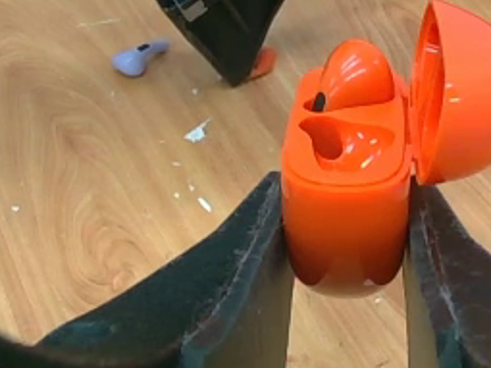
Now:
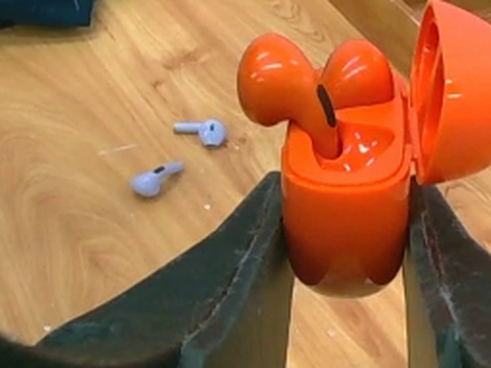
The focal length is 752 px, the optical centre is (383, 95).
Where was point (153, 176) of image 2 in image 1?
[136, 54]
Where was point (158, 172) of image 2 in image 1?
[142, 50]
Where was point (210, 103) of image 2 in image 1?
out of view
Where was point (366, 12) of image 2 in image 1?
out of view
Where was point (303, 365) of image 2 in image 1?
hidden
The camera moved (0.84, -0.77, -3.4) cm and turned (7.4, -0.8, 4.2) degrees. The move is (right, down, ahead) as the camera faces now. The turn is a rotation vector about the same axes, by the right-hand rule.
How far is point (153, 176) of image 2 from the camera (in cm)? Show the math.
Same point in image 1: (136, 54)
Lens distortion: small
Without the rotation = (136, 54) rotated by (-7.4, 0.8, -4.2) degrees = (148, 169)
Shift in y = 169 - 176 = -7 px, too small to triangulate
Estimated depth: about 41.1 cm
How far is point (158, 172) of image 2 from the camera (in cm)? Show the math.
Same point in image 1: (142, 50)
Lens distortion: small
Without the rotation = (142, 50) rotated by (-7.4, 0.8, -4.2) degrees = (154, 165)
Shift in y = 165 - 172 = -7 px, too small to triangulate
Estimated depth: about 41.5 cm
